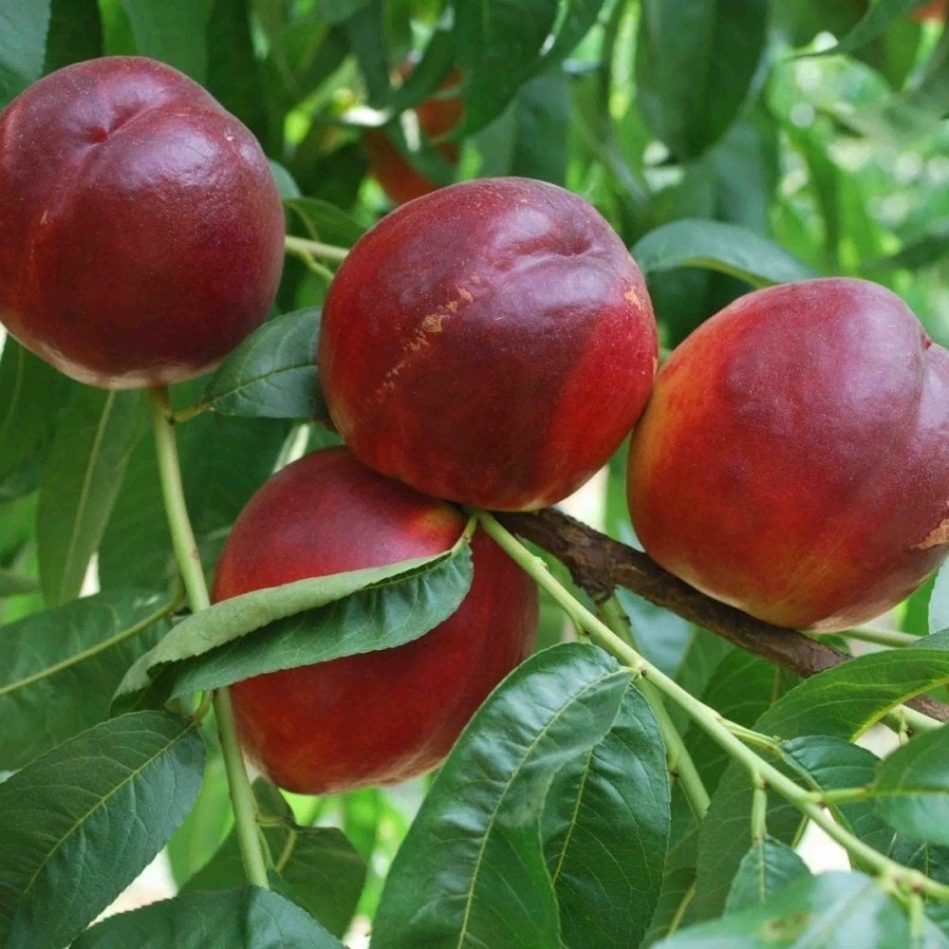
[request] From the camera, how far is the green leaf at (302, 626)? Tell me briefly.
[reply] Roughly 0.378 m.
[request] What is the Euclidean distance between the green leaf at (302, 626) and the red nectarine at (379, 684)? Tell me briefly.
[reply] 0.036 m or so.
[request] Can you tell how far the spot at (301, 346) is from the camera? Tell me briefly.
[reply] Maybe 0.445 m.
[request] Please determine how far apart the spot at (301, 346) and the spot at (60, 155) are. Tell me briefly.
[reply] I get 0.072 m.
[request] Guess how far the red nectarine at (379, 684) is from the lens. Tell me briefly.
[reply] 0.409 m or so.
